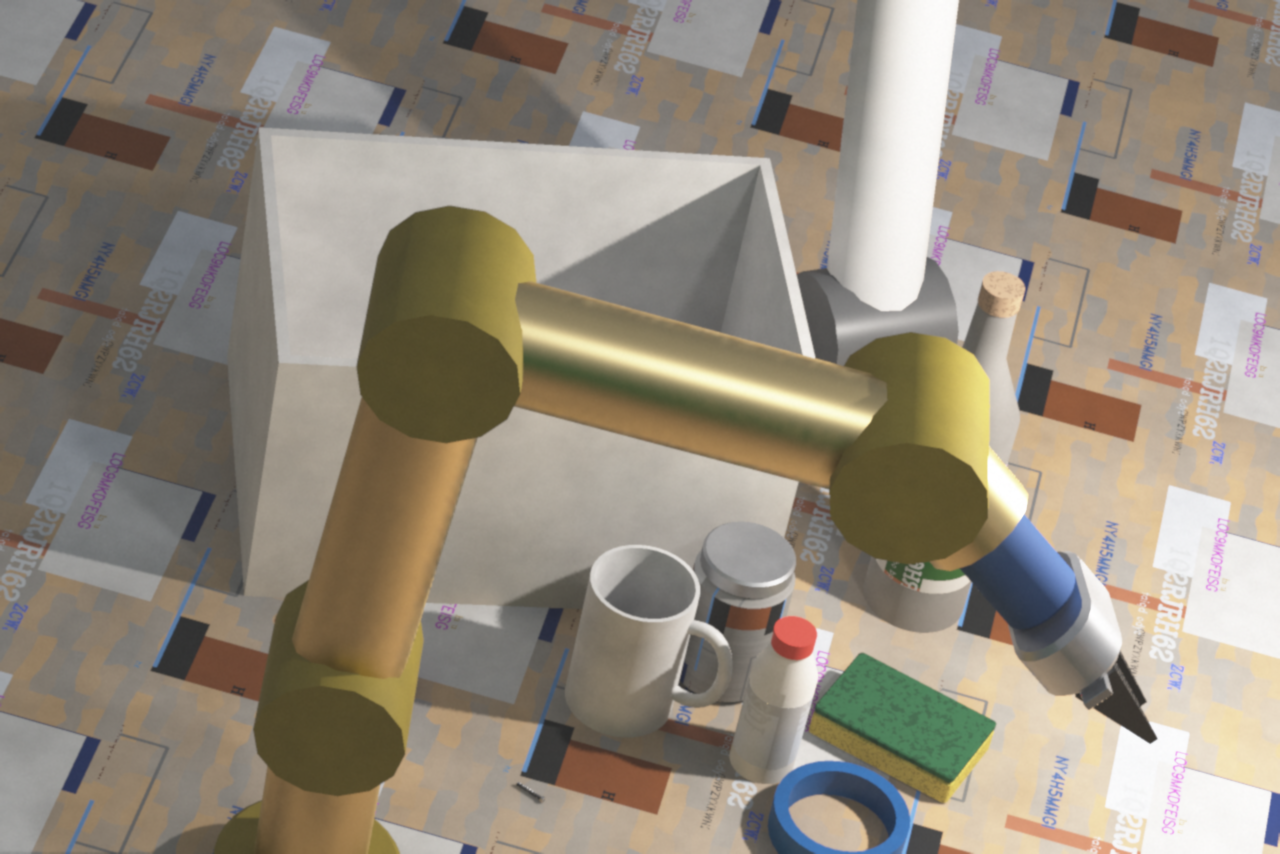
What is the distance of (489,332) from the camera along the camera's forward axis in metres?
2.443

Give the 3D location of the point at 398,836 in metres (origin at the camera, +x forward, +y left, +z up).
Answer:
(2.886, 0.163, -0.277)

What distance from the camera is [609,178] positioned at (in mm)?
3145

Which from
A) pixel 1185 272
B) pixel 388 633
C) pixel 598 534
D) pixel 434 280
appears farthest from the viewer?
pixel 1185 272

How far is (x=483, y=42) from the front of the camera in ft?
11.765

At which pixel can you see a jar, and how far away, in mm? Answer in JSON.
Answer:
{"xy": [738, 601], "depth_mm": 2969}

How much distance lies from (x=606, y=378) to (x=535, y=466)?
0.499 metres

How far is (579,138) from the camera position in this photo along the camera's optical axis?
138.10 inches

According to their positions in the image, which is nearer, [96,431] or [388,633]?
[388,633]

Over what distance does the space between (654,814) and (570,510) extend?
229mm

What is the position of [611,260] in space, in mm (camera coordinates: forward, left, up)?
(3198, 21, 125)

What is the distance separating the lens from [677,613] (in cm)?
299.3

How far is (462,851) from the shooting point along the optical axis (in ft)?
9.467

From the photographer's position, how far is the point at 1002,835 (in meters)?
2.983

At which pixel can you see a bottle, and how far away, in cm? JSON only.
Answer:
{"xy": [776, 703], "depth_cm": 293.1}

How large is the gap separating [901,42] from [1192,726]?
1.770ft

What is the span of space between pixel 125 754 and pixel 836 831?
1.618ft

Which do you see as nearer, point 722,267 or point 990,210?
point 722,267

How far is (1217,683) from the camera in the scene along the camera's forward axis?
10.300 feet
